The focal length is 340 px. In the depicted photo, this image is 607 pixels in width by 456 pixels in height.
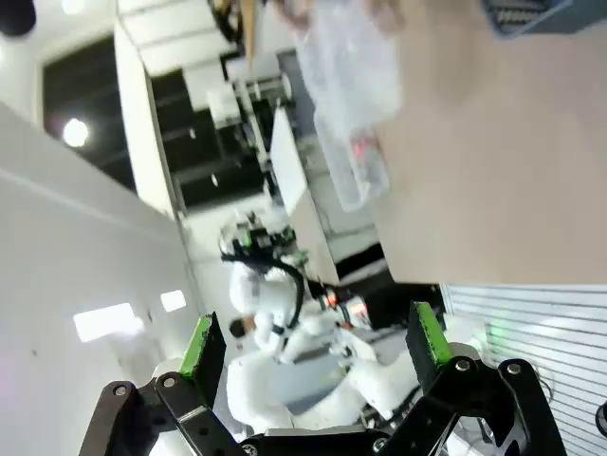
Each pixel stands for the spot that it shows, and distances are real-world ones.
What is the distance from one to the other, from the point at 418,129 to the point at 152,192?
5233mm

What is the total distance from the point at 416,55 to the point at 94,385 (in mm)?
2909

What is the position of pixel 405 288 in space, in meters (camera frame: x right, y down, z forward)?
(0.647, 0.341, 2.119)

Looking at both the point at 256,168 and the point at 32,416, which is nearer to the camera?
the point at 32,416

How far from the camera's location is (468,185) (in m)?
0.606

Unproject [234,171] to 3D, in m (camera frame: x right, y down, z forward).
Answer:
(-1.163, -1.059, 5.650)

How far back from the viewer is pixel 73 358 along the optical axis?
207.0 cm

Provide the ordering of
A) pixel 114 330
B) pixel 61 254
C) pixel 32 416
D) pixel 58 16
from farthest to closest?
1. pixel 58 16
2. pixel 114 330
3. pixel 61 254
4. pixel 32 416

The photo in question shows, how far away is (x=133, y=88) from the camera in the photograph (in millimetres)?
4921

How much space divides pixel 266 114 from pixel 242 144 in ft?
2.383

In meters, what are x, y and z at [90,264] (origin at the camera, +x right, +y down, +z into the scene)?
(-1.978, 0.277, 2.767)

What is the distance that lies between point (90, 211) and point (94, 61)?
319.4 centimetres

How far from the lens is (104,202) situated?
11.046 feet

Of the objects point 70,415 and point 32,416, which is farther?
point 70,415

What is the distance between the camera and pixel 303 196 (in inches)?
88.57

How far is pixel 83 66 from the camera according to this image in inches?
171.23

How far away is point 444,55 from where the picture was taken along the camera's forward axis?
20.91 inches

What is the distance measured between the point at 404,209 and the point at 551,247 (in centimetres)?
49.1

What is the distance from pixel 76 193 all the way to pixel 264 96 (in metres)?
3.395

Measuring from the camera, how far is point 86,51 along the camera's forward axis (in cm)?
431.6

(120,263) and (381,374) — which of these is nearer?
(381,374)

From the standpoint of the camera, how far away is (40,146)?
2.340 metres

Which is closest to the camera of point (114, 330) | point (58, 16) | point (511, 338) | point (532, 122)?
point (532, 122)
